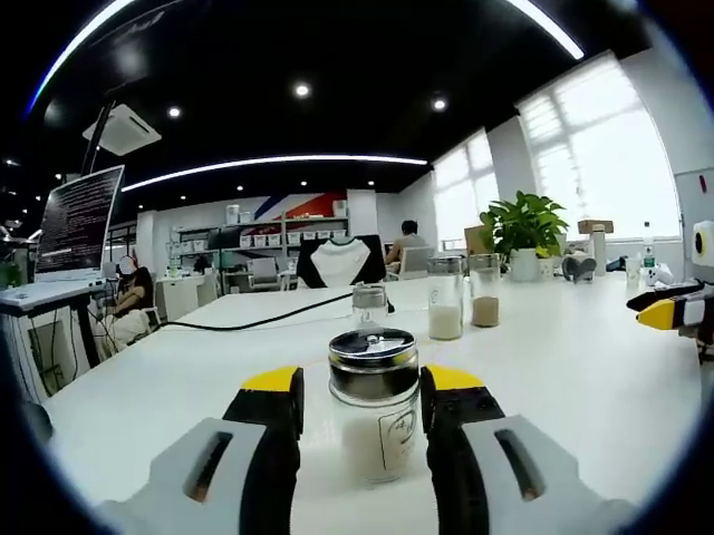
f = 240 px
Input: What's the camera depth reading for the potted plant located at (524, 234)? Don't use digits.
Output: Seventy-three centimetres.
Input: The surface at (253, 285) further away than the surface at (247, 362)?
Output: Yes.
Input: Please determine whether the surface at (331, 323) is closer to the camera than the surface at (187, 229).
Output: Yes.
Input: How much distance separates the camera from the surface at (423, 176)? Don't use digits.
Output: Four hundred fifty-five centimetres.
Input: Quick one: depth of the surface at (175, 181)? Don't use digits.
Output: Three hundred forty-nine centimetres.
Input: In this picture, how far from the camera is the surface at (417, 213)? Don't use digits.
Output: Four hundred ninety-four centimetres.
Input: I need the actual distance from the surface at (253, 285) to the potted plant located at (524, 234), not the on-screen one. Don't use digits.
Output: Four hundred eighteen centimetres.
